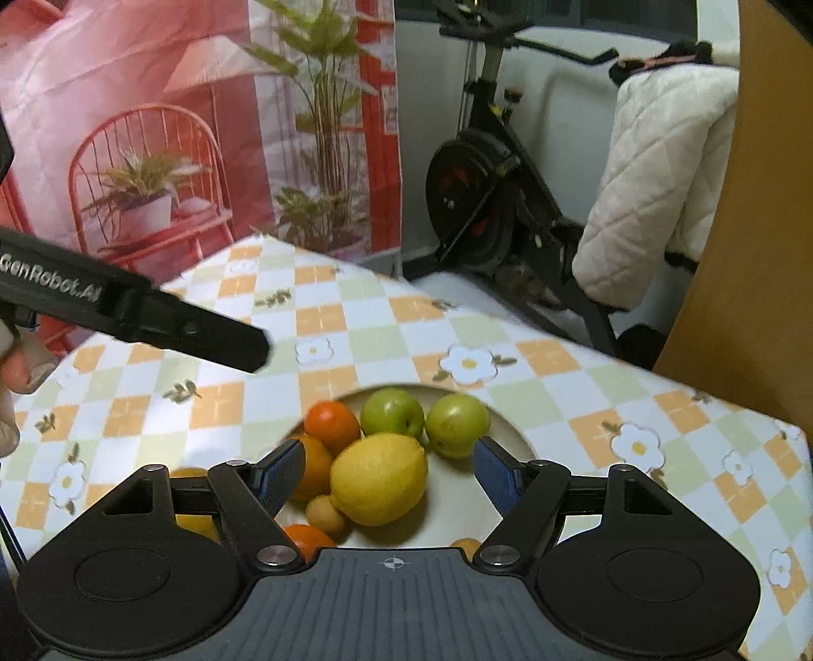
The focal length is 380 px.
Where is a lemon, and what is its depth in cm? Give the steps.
Position in the image: (379, 474)
Edges: (330, 479), (426, 479)
Size in pixels = 426 - 330 = 96 px
Actual size ≈ 5.8 cm
Distance from the camera = focal length × actual size / size in pixels = 380 × 5.8 / 96 = 23.0 cm
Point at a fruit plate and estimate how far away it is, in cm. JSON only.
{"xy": [452, 510], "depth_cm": 24.5}
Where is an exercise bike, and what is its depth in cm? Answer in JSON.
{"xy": [495, 214], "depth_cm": 109.0}
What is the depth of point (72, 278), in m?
0.072
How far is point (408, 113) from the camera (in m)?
1.202
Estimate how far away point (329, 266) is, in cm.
52.1
